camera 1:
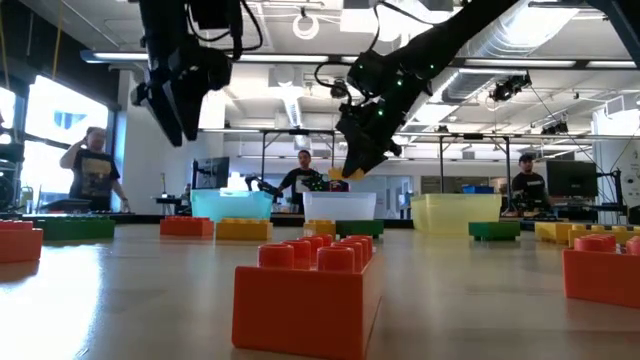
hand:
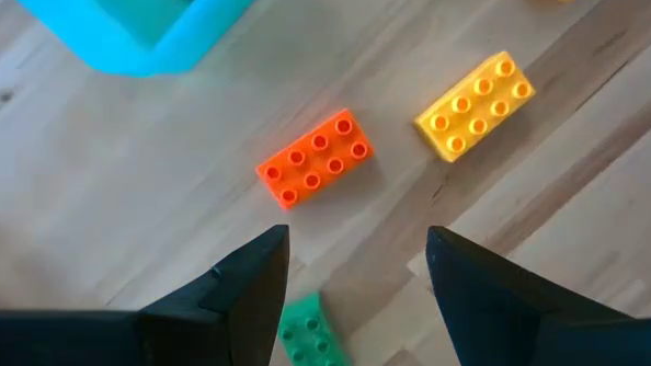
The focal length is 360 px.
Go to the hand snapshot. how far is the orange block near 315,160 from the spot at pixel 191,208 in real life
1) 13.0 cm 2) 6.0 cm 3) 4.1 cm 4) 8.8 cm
4

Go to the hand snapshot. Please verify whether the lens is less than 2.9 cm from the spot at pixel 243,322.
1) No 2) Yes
1

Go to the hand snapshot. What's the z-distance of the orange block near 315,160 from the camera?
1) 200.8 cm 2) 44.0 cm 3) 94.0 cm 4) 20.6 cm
4

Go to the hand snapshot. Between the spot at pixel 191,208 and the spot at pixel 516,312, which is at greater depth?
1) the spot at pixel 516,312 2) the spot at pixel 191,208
2

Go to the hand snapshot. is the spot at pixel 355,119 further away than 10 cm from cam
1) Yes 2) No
1

